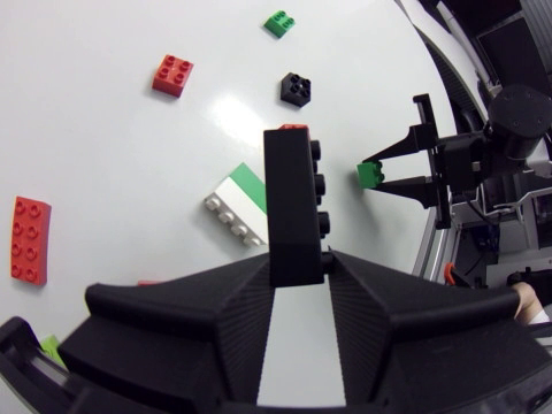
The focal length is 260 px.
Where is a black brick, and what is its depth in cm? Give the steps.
Pixel: (293, 196)
Edges: (292, 125), (301, 285)
Apparent size = sqrt((301 - 292)^2 + (285 - 125)^2) = 160 px
Actual size ≈ 7.1 cm
Depth = focal length * actual size / apparent size = 260 * 7.1 / 160 = 11.5 cm
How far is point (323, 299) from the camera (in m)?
0.27
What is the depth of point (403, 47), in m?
0.58
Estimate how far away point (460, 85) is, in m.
1.04
